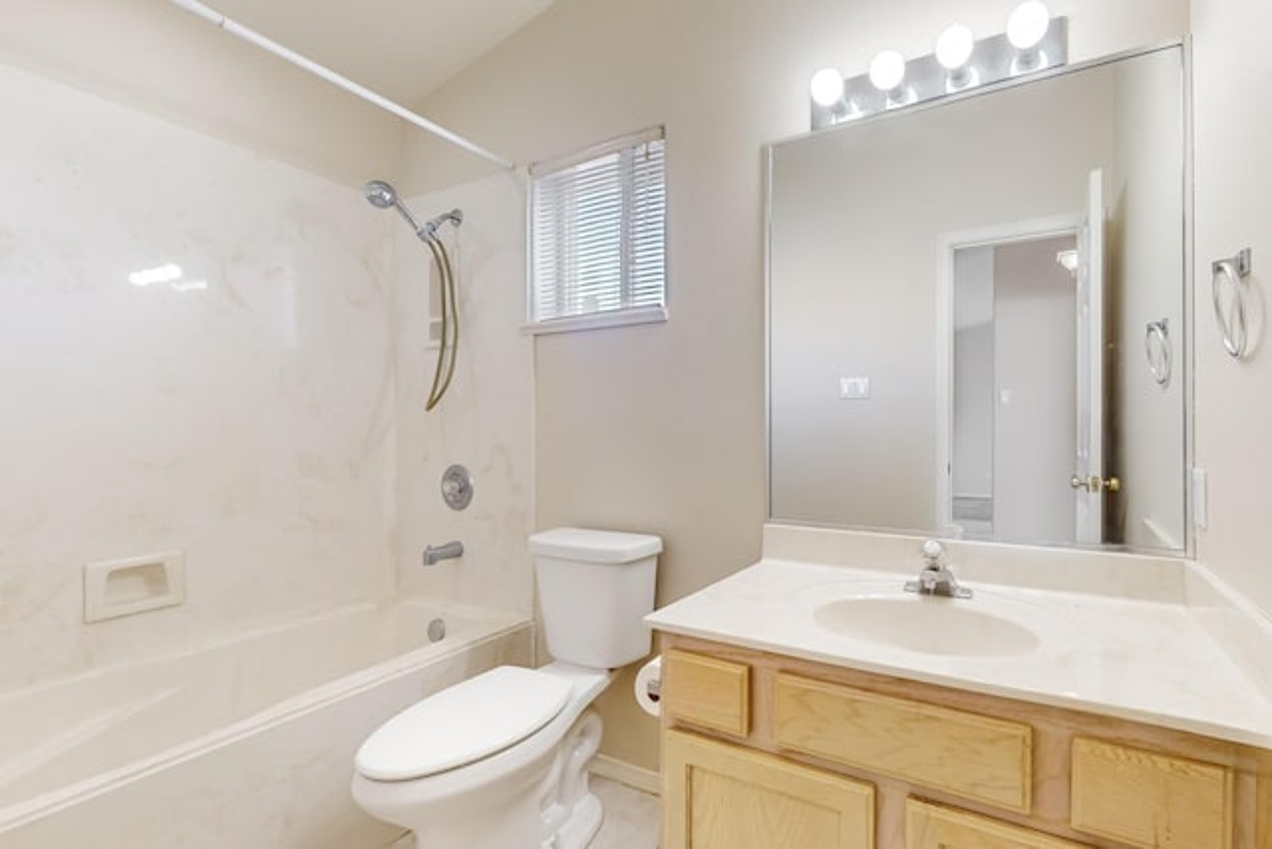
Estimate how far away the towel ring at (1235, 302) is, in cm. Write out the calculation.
Endpoints: (1239, 251), (1238, 360)
Physical span ≈ 17.5 cm
Apparent span = √((1239 − 1238)² + (360 − 251)²) = 109 px
Focal length ≈ 630 px
Distance = focal length × physical span / apparent span = 630 × 17.5 / 109 = 101.1 cm
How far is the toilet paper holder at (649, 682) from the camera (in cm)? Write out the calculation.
Endpoints: (656, 655), (656, 717)
Physical span ≈ 14.3 cm
Apparent span = 717 − 655 = 62 px
Distance = focal length × physical span / apparent span = 630 × 14.3 / 62 = 145.3 cm
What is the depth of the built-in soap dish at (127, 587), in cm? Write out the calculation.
Endpoints: (83, 594), (184, 579)
Physical span ≈ 29.4 cm
Apparent span = √((184 − 83)² + (594 − 579)²) = 102 px
Distance = focal length × physical span / apparent span = 630 × 29.4 / 102 = 181.6 cm
